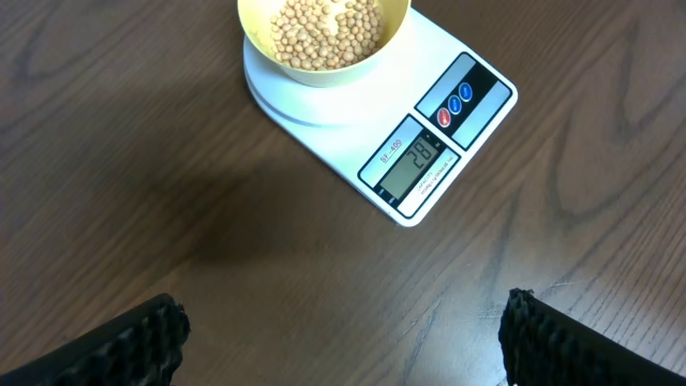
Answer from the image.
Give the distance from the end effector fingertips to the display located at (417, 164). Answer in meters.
0.199 m.

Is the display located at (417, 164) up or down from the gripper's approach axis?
Down.

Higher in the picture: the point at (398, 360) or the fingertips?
The fingertips.

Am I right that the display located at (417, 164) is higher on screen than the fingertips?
Yes.

